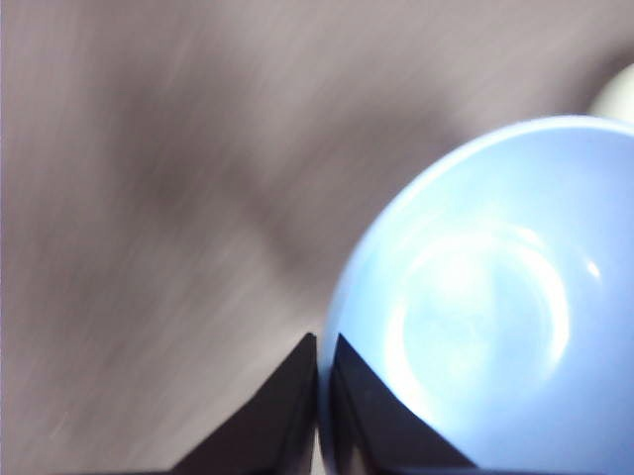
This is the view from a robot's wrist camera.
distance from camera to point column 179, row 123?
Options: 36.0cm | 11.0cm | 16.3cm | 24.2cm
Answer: 24.2cm
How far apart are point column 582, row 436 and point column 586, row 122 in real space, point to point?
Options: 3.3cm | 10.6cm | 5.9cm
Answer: 10.6cm
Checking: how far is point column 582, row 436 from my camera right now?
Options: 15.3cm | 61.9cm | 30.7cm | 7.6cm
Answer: 15.3cm
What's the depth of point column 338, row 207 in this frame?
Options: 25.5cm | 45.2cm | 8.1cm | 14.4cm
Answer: 25.5cm
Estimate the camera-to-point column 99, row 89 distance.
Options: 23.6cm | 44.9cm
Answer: 23.6cm
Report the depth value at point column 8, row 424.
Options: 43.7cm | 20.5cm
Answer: 20.5cm
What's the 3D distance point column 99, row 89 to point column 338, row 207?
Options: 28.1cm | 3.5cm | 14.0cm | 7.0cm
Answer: 14.0cm
